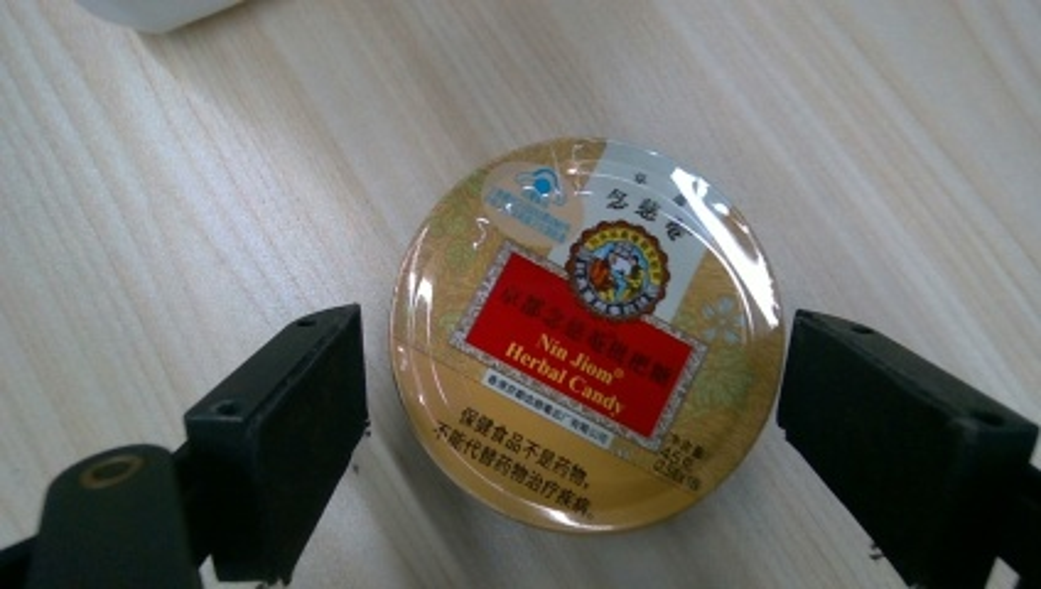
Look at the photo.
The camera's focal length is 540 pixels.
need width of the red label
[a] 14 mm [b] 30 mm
a
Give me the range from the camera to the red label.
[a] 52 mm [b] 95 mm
b
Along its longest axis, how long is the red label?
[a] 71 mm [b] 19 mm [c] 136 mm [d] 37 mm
d
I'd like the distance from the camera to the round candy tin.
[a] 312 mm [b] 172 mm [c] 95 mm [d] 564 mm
c
